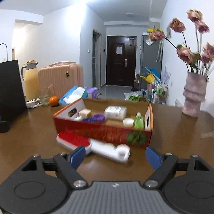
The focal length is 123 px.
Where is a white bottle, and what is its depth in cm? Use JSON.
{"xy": [115, 112], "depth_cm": 49.9}
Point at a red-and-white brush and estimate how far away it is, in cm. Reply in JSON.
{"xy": [93, 145], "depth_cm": 32.9}
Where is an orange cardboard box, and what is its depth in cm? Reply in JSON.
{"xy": [99, 130], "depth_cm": 35.5}
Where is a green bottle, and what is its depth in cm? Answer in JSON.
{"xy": [139, 122], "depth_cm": 45.9}
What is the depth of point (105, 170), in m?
0.282
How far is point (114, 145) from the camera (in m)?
0.368
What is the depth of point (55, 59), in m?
2.659
